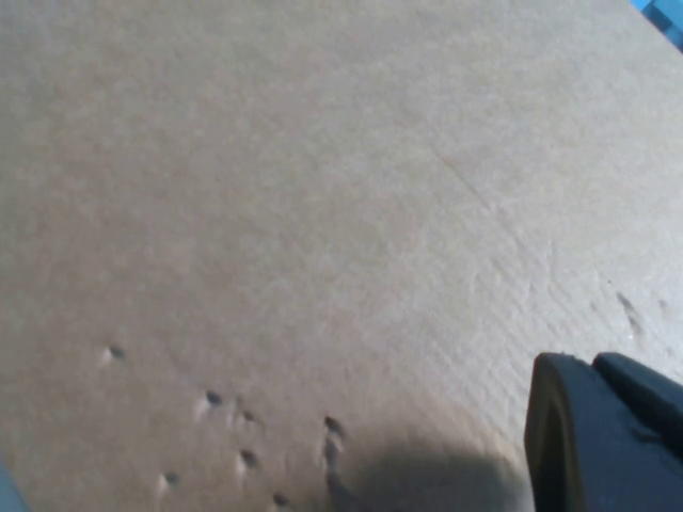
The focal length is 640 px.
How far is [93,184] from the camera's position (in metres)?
0.122

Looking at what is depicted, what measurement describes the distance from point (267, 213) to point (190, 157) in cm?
2.0

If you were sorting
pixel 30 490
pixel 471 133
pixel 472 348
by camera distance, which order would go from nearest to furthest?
pixel 30 490 < pixel 472 348 < pixel 471 133

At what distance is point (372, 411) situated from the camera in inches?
4.72

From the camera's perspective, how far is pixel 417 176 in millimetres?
158

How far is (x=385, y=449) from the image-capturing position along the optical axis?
117 mm

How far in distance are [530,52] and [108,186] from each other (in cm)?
14.7

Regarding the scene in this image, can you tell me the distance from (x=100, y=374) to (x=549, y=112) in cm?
15.0

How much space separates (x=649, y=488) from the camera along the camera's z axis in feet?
0.241

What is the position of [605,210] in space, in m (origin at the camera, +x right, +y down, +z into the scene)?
(0.075, -0.015, 0.180)

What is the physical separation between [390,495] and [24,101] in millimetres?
101

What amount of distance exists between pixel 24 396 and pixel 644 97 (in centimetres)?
21.2

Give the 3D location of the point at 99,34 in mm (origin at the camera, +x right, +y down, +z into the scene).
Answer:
(-51, -50, 142)

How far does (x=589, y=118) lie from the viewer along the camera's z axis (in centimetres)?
20.2

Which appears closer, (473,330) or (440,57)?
(473,330)

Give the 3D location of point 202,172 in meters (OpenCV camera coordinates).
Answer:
(-0.027, -0.019, 0.133)

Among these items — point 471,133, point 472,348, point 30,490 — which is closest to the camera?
point 30,490

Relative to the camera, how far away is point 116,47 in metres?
0.142

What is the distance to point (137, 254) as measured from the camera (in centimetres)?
11.8

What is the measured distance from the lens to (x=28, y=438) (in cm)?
9.6

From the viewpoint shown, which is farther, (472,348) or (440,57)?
(440,57)

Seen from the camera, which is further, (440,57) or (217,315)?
(440,57)

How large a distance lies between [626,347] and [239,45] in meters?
0.118
